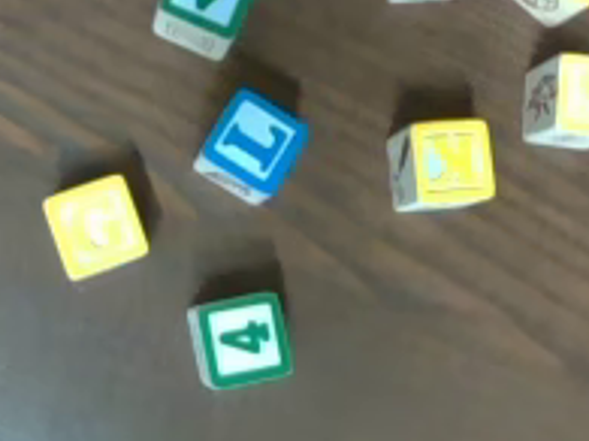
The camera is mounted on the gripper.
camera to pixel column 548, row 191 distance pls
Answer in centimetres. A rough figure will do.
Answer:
About 41 centimeters
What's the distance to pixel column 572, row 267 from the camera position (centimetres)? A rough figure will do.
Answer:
About 41 centimeters
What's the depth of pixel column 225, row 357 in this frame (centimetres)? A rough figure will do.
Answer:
About 35 centimeters
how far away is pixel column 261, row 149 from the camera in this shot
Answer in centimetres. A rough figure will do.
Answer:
About 36 centimeters
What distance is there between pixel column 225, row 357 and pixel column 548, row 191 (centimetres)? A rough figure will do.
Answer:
About 16 centimeters
